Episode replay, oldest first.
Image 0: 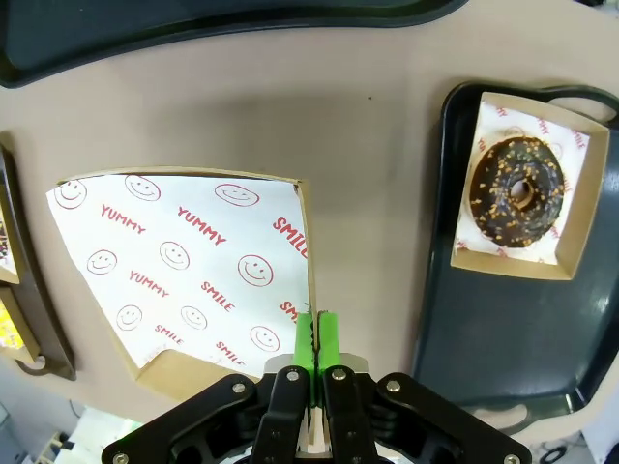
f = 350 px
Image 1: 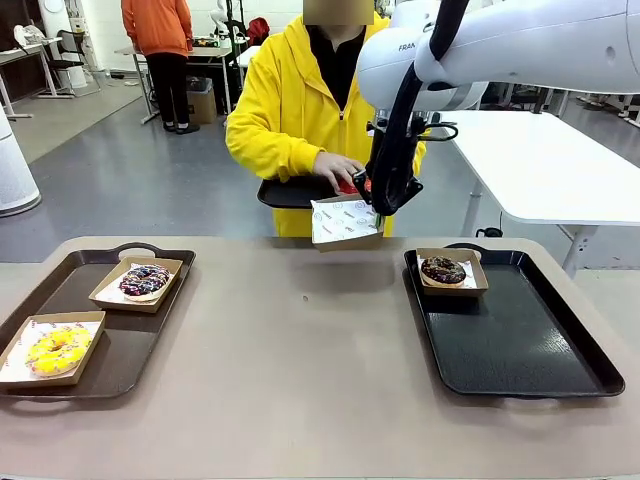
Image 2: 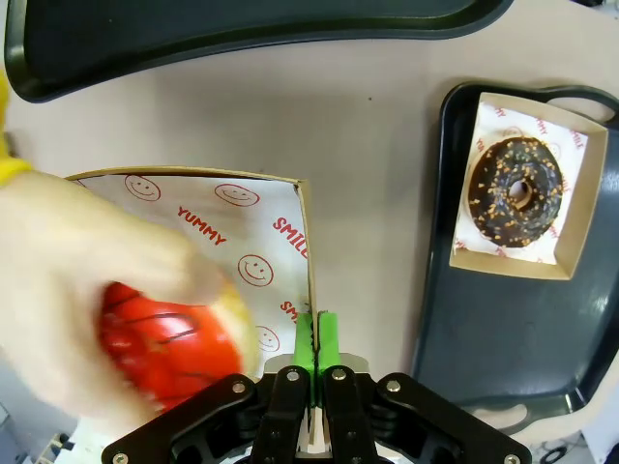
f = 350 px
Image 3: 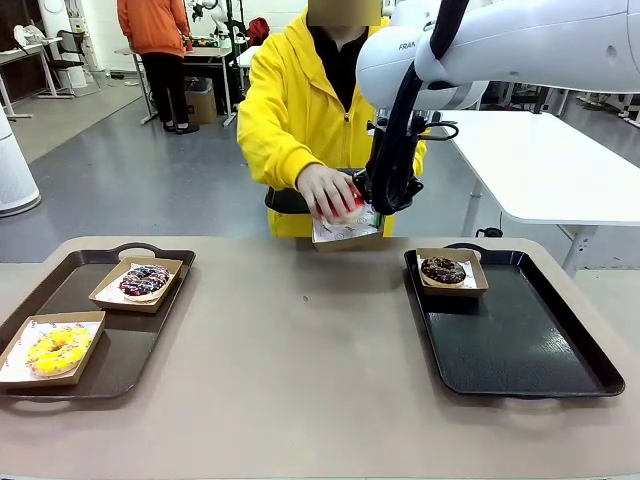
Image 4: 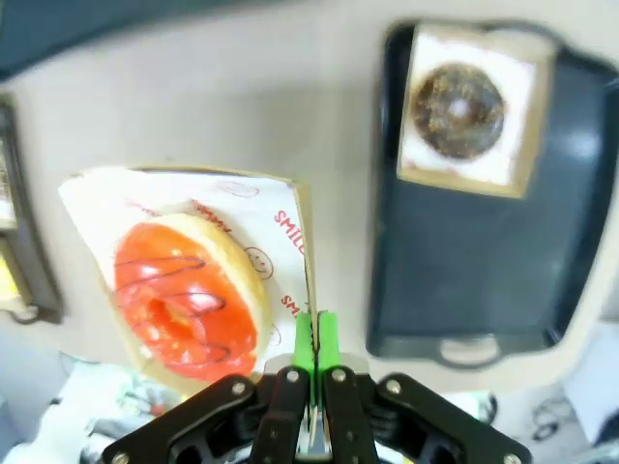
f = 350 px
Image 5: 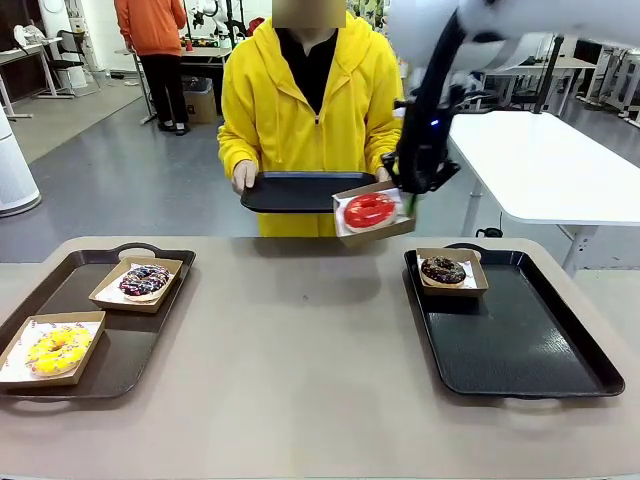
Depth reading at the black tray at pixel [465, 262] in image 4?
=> 375 millimetres
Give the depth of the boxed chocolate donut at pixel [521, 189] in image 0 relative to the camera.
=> 250 millimetres
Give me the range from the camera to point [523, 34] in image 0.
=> 226 millimetres
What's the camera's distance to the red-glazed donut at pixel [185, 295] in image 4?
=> 143 millimetres
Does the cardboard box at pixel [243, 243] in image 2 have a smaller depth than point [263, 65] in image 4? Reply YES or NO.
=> YES
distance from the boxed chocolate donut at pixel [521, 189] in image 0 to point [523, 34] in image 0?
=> 140 millimetres
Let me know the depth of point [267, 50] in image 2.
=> 264 millimetres
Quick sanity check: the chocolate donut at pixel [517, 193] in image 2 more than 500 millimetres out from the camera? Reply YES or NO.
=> NO
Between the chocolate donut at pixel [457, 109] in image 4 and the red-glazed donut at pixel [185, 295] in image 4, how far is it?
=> 264 millimetres
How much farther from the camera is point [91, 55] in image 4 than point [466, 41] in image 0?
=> 74 millimetres
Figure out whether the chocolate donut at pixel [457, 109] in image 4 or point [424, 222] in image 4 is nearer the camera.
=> the chocolate donut at pixel [457, 109] in image 4
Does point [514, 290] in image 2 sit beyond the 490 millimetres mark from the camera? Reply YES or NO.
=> NO
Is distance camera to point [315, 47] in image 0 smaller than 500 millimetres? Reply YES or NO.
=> YES
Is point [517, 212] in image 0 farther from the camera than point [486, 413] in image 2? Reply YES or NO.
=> NO
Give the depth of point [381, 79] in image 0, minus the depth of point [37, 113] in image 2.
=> -42 millimetres
